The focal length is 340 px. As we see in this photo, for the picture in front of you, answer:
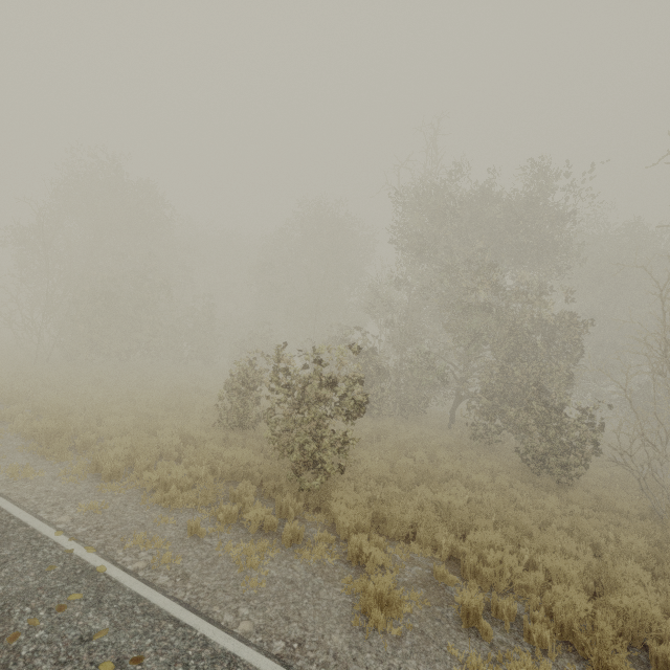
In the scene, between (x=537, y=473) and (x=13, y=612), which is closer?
(x=13, y=612)

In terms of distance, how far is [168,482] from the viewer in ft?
24.1

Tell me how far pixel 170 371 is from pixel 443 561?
825 inches

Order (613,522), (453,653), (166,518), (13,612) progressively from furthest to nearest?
(613,522)
(166,518)
(453,653)
(13,612)

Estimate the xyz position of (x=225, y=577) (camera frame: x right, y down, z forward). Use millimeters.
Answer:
(-1679, 3719, 5141)

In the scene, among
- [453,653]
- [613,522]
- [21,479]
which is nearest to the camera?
[453,653]

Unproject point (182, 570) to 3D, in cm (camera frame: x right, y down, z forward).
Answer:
(-234, 361, 514)

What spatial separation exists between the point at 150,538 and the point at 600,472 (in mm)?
15568

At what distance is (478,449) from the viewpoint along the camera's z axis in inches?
558

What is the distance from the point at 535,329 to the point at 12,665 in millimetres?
17614

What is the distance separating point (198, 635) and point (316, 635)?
58.4 inches

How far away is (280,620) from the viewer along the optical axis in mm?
4516

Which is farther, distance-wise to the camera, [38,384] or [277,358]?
[38,384]

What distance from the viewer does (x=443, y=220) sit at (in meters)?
15.6

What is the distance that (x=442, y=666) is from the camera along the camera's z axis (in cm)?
421

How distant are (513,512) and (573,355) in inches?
346

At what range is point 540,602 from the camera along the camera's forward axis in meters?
5.49

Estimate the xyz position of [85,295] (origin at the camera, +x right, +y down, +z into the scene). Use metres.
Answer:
(-15.34, -2.41, 20.58)

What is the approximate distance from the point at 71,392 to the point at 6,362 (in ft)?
22.6

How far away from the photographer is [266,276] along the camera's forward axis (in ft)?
103

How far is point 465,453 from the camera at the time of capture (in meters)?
13.3

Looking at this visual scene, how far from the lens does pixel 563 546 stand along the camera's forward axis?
7.42m

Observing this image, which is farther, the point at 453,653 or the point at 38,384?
the point at 38,384
